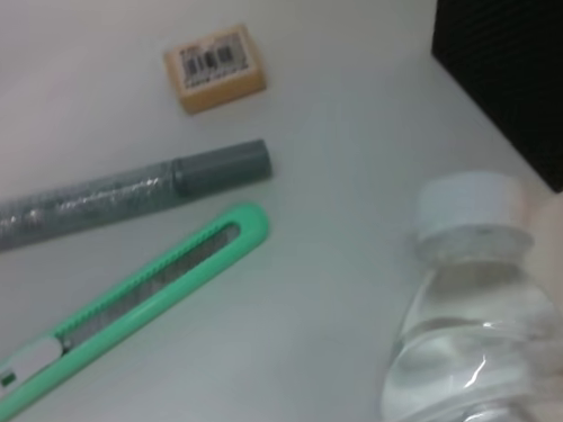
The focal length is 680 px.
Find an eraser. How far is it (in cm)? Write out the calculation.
Pixel: (213, 70)
Edge pixels: (173, 84), (256, 54)
Size in the image = sqrt((256 - 173)**2 + (84 - 54)**2) = 88 px
Actual size ~ 3.2 cm
Distance from the camera = focal length * actual size / size in the image = 680 * 3.2 / 88 = 24.7 cm
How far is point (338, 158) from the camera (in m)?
0.243
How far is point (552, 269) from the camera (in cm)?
22.4
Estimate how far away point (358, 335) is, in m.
0.223
